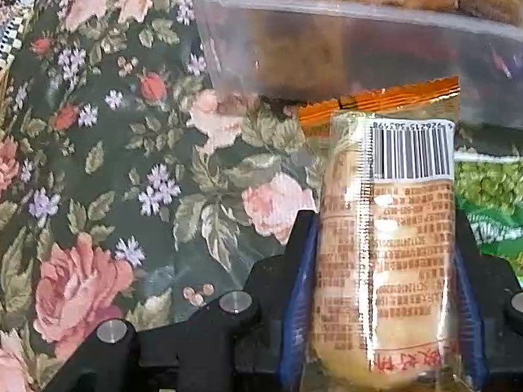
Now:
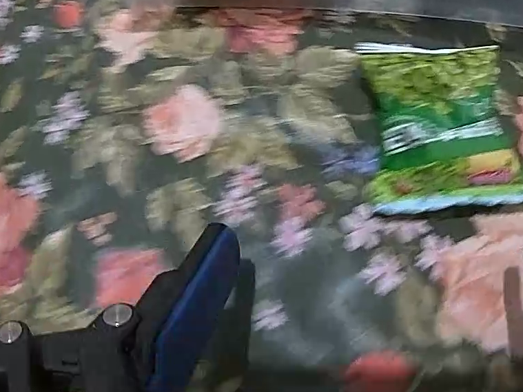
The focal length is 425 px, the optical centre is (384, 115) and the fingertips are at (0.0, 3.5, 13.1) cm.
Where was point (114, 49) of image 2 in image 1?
[203, 129]
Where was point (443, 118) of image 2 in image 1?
[508, 219]
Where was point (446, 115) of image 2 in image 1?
[510, 216]
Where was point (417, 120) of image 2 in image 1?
[487, 220]
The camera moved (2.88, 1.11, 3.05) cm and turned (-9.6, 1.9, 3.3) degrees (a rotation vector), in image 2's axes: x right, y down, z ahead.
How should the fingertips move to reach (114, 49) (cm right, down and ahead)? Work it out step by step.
In image 1: (203, 129)
Lens distortion: too large to triangulate
Depth by eye ≈ 17.7 cm
Right of the camera ≈ -13.3 cm
Down from the camera ≈ -3.3 cm
From the fingertips = (right, down, depth) - fingertips = (-13.3, -3.3, 17.7) - (0.0, 3.5, 13.1) = (-13.3, -6.8, 4.6) cm
Between the fingers? no
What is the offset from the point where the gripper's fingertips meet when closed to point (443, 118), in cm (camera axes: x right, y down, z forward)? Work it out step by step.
In image 1: (508, 219)
Lens distortion: too large to triangulate
Depth by eye ≈ 15.5 cm
Right of the camera = (x - centre x) × depth / focal length = (443 - 384) × 15.5 / 425 = 2.2 cm
Down from the camera = (y - centre y) × depth / focal length = (118 - 115) × 15.5 / 425 = 0.1 cm
From the fingertips = (right, down, depth) - fingertips = (2.2, 0.1, 15.5) - (0.0, 3.5, 13.1) = (2.2, -3.4, 2.4) cm
Between the fingers? no
